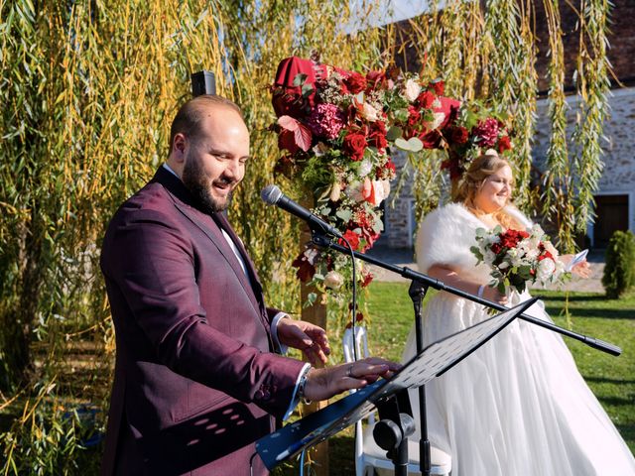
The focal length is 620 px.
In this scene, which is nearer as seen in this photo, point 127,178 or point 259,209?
point 127,178

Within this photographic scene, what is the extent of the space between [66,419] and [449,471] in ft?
5.69

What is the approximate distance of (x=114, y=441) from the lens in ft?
5.57

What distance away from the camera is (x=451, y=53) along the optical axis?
3.92 meters

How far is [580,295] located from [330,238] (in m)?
9.12

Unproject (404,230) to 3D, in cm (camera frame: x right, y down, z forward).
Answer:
(241, -21, 1731)

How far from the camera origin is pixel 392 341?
24.2 feet

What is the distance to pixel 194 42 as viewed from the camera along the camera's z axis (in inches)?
112

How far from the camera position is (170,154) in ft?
5.88

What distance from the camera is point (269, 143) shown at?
3.70 metres

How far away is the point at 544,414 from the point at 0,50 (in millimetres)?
2876

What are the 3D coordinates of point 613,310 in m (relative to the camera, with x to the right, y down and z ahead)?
(4.19, 1.03, 8.81)

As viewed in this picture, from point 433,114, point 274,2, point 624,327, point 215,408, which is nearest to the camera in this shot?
point 215,408

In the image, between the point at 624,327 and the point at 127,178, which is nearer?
the point at 127,178

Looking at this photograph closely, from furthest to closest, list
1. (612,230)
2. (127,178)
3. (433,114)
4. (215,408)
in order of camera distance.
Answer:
(612,230)
(433,114)
(127,178)
(215,408)

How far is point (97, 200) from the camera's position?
8.89ft

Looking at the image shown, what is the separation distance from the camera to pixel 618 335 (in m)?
7.32

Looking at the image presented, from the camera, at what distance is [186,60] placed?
2.81m

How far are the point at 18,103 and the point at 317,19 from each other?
190 cm

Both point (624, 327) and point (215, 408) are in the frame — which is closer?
point (215, 408)

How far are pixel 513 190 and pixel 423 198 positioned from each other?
65 centimetres

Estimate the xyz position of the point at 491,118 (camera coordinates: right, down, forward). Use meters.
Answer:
(0.98, -0.67, 3.49)

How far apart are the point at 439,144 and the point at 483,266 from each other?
75 centimetres
